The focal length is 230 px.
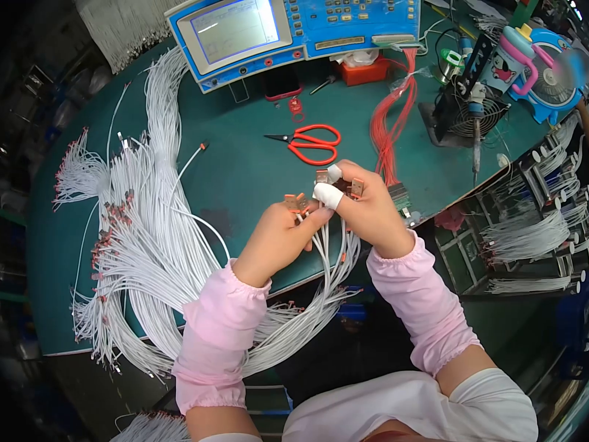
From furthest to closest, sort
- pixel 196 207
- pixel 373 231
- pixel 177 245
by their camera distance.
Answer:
pixel 196 207 > pixel 177 245 > pixel 373 231

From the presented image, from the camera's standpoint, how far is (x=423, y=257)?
0.227 meters

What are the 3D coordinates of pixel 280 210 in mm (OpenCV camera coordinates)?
(-15, -11, 238)

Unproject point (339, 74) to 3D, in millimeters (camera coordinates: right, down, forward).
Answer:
(88, -302, 388)

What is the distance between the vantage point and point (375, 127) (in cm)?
34.6

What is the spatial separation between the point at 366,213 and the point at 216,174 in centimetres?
28.1

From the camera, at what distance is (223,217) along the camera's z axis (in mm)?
356

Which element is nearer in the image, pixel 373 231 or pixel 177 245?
pixel 373 231

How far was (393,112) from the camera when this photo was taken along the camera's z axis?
33.6 centimetres

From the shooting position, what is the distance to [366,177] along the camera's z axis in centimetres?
22.1

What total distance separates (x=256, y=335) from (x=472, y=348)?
327 mm

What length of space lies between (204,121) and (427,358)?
0.580 m

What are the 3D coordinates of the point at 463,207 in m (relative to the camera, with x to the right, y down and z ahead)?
(0.989, -0.073, 1.055)

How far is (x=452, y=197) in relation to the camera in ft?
1.025

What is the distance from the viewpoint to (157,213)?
1.103 feet

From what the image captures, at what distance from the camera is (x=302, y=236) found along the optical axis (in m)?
0.240

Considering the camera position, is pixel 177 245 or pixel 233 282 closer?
pixel 233 282

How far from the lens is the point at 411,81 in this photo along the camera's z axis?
0.280 m

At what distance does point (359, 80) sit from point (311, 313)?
0.453 m

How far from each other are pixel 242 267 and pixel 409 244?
0.592 feet

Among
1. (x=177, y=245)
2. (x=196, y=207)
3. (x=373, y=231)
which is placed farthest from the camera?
(x=196, y=207)

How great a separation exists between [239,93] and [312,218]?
0.331 meters
